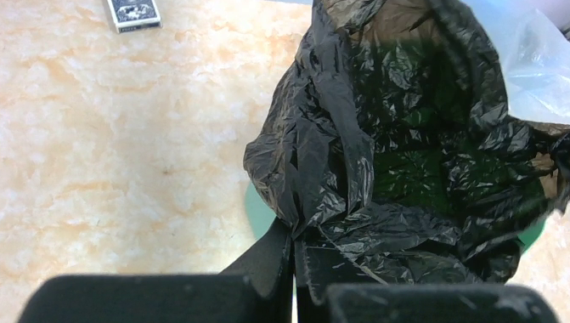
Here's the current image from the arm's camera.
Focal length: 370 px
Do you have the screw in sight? No
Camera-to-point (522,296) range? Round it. 3cm
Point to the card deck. (131,2)
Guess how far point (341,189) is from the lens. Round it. 12cm
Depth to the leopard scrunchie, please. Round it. I can't tell, because I don't see any leopard scrunchie.
